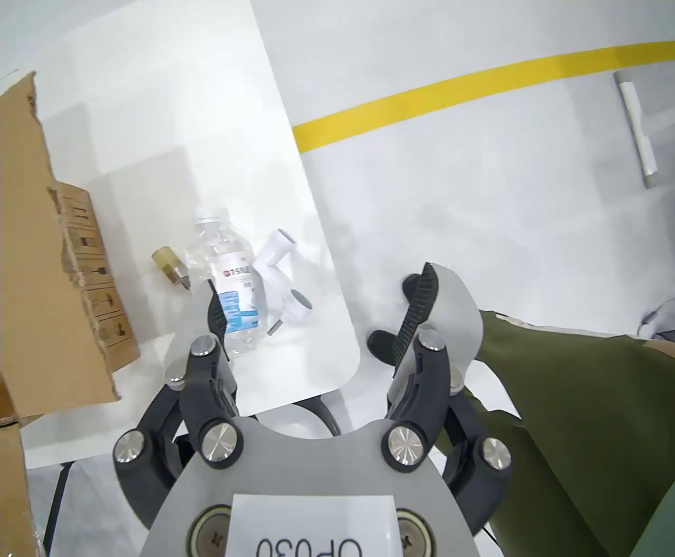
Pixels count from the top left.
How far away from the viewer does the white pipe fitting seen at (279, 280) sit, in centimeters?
Looks like 32 centimeters.
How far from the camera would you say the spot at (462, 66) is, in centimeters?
Approximately 88 centimeters.
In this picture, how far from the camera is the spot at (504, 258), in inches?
About 36 inches from the camera.
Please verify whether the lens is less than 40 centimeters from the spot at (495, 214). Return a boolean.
false
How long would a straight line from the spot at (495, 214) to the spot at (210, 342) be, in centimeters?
Somewhere around 111 centimeters.
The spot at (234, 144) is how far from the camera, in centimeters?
Maybe 32 centimeters.
